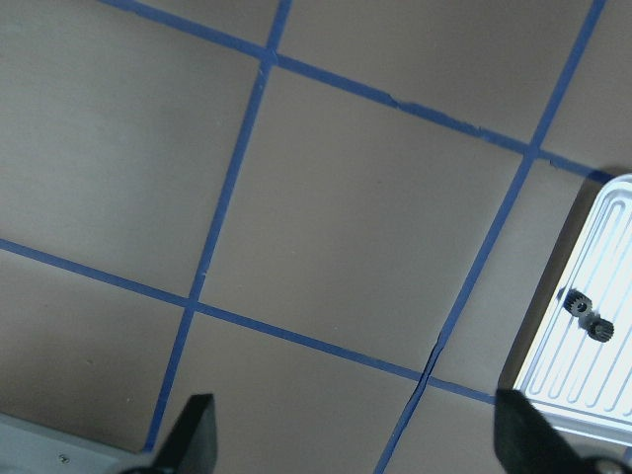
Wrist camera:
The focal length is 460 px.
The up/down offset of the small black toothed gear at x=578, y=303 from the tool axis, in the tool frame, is 0.03 m down.
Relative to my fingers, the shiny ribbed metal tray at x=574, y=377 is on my right.
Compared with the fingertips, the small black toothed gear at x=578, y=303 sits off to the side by 0.23 m to the right.
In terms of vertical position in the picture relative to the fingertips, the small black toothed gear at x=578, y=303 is further up.
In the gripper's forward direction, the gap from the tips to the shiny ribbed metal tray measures 0.28 m.
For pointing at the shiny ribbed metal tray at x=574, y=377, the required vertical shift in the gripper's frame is down.
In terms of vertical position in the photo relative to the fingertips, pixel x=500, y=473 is further down.
